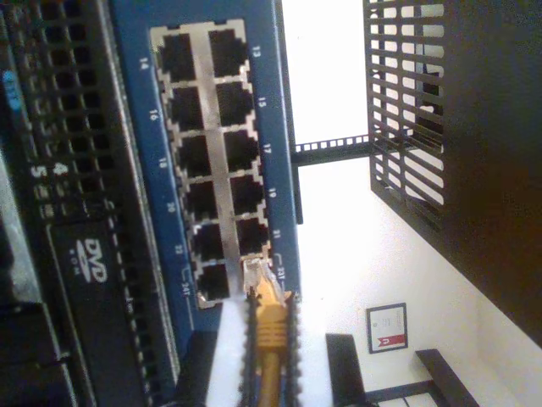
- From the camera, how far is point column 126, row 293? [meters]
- 0.149 m from the camera.
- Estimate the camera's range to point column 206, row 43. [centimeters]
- Somewhere near 14.2 cm.
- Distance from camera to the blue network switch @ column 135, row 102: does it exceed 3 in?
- Yes
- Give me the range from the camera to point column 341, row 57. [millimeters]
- Roughly 2031 mm.
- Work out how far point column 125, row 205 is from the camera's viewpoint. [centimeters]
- Looks like 14.2 cm.
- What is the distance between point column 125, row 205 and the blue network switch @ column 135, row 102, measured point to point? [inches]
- Around 1.1 in, point to point.
